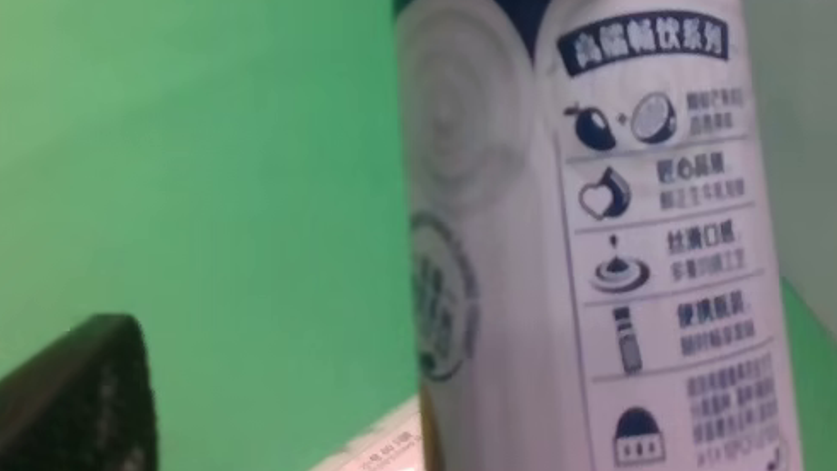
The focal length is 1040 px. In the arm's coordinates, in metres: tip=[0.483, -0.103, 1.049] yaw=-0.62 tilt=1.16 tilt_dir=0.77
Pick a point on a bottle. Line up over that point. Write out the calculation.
Bottle: at (558, 190)
Where the gripper would land: (513, 364)
Offset right in the picture: about 0.001 m
Offset up in the picture: about 0.016 m
Picture right, in the arm's axes = (cos(yaw), sin(yaw)) = (cos(-0.62), sin(-0.62)) = (0.814, -0.581)
Picture up, in the arm's axes = (-sin(yaw), cos(yaw)) = (0.581, 0.814)
Move = offset right * picture right + offset up * picture up = 0.001 * (0.814, -0.581) + 0.016 * (0.581, 0.814) = (0.010, 0.012) m
Target = tip + move = (0.483, -0.103) + (0.010, 0.012) = (0.493, -0.091) m
Distance to move = sqrt(0.010^2 + 0.012^2) = 0.016 m
Lined up to begin with (within 0.02 m)? 0.016 < 0.02, so yes
